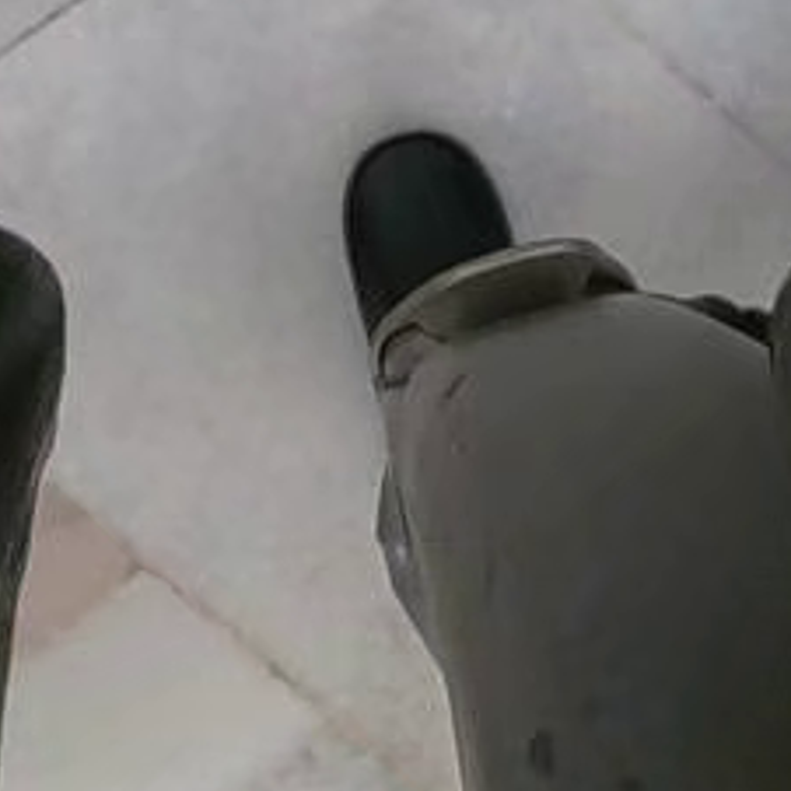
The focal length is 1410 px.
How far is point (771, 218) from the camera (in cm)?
59.3
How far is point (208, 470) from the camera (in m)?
0.61
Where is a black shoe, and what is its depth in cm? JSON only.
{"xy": [425, 208], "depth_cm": 56.9}
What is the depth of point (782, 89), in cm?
58.5
